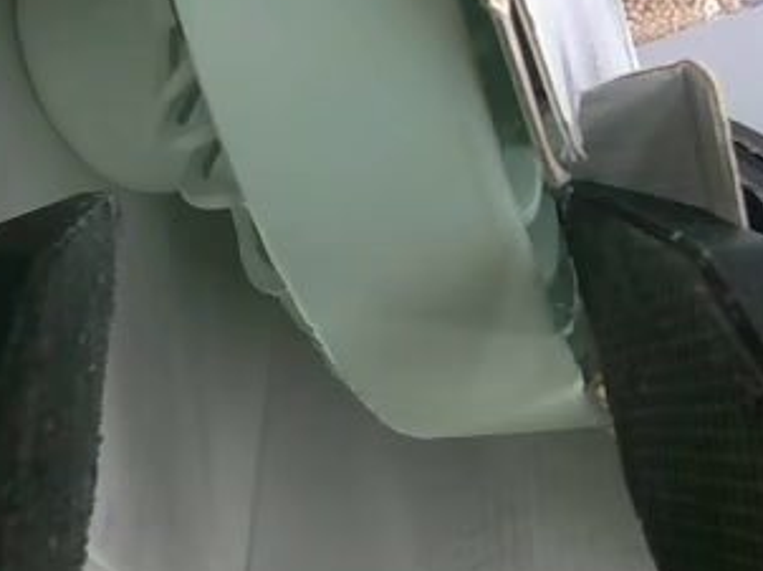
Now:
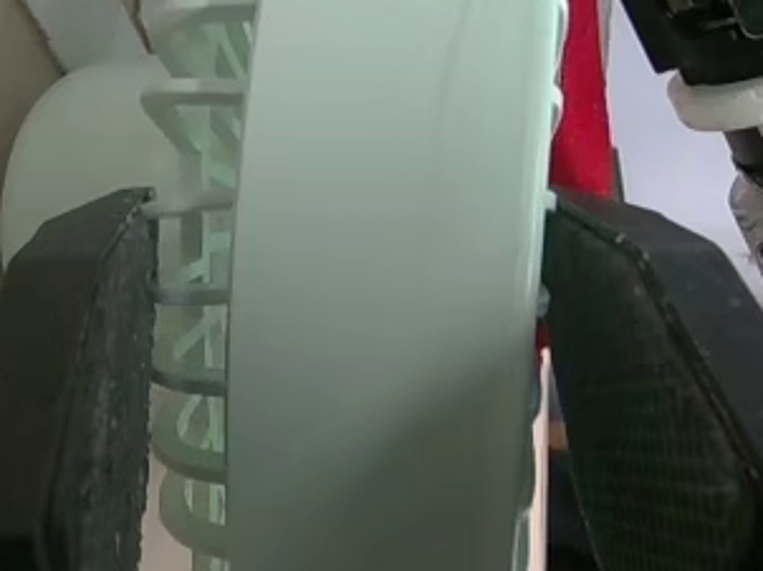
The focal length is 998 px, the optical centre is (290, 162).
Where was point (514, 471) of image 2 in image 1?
moved
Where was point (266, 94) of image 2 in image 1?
moved
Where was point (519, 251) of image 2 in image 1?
moved
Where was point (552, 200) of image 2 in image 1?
on the gripper
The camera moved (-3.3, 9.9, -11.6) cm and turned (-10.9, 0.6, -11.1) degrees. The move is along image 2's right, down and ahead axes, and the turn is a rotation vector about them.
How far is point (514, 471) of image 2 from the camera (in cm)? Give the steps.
Same point in image 1: it moved, so can't triangulate
Estimated depth ≈ 7.9 cm
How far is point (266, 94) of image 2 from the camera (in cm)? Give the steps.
Same point in image 1: it moved, so can't triangulate
Estimated depth ≈ 8.3 cm
